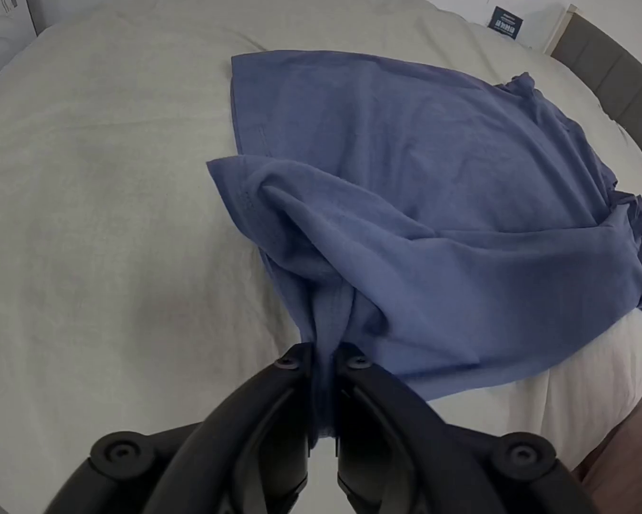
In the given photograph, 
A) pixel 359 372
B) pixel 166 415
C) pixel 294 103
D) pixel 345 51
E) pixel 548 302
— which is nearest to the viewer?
pixel 359 372

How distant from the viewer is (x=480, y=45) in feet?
1.446

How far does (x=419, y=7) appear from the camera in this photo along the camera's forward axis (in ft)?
1.715

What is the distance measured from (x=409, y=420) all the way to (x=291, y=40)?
0.401 meters

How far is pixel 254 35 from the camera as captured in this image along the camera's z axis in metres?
0.276

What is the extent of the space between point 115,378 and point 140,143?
18.2cm

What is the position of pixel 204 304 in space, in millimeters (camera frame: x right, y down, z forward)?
(-67, 29, 147)

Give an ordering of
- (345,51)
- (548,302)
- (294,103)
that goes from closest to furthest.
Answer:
1. (548,302)
2. (294,103)
3. (345,51)

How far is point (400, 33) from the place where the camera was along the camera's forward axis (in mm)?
359

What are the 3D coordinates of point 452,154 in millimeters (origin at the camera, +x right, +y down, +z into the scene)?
(123, -92, 220)

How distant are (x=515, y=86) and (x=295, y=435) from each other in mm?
510

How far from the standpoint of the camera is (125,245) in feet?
0.493

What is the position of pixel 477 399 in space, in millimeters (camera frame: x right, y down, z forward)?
(103, 98, 148)

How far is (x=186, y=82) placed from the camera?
8.63 inches

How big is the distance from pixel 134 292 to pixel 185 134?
134 millimetres

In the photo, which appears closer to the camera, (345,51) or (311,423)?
(311,423)

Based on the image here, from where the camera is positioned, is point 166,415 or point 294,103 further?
point 294,103

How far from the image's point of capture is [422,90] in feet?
0.830

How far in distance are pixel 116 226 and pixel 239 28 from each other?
0.335 metres

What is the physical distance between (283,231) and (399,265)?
0.209ft

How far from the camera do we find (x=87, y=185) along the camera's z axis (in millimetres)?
160

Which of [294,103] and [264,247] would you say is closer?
[264,247]

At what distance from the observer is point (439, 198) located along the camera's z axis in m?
0.195
